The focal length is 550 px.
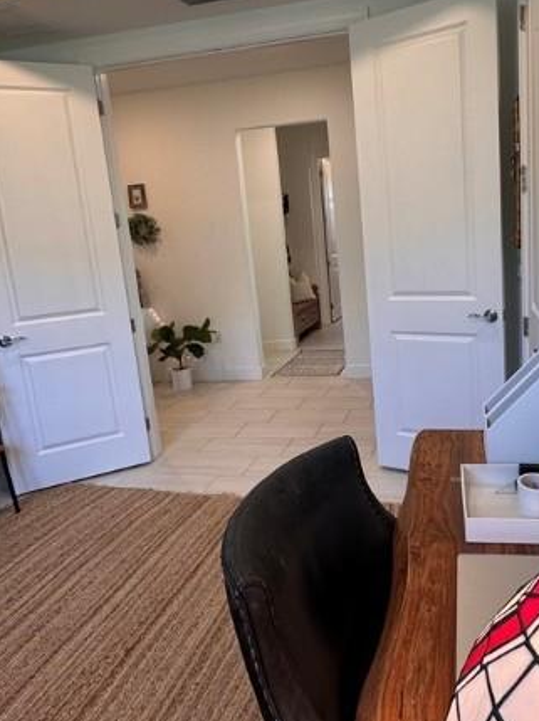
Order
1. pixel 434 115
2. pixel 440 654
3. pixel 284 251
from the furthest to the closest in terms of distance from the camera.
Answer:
pixel 284 251
pixel 434 115
pixel 440 654

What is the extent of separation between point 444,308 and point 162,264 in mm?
3479

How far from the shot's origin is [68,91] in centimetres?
300

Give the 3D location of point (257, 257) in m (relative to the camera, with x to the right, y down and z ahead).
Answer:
(-0.09, -1.09, 5.75)

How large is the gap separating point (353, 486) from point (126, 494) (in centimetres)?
231

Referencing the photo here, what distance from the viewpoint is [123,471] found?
347cm

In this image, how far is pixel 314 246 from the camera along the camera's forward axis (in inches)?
279

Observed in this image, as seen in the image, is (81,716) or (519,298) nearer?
(81,716)

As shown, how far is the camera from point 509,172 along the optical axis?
2440mm

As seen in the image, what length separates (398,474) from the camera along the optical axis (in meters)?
2.91

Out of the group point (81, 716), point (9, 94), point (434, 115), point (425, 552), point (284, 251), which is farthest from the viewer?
point (284, 251)

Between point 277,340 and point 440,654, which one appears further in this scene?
point 277,340

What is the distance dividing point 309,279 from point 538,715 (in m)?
6.86

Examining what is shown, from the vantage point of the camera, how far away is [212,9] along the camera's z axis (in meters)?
2.70

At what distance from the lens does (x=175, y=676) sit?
6.07 ft

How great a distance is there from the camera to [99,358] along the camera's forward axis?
329 cm

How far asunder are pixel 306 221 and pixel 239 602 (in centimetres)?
660

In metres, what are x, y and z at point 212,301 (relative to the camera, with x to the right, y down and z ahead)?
(-0.51, -0.58, 5.32)

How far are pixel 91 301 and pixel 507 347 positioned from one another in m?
2.27

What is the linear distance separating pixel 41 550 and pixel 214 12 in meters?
2.73

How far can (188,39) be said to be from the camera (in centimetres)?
288

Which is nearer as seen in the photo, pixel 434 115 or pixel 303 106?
pixel 434 115

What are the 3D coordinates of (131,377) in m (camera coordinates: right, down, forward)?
(-0.79, 0.09, 3.38)
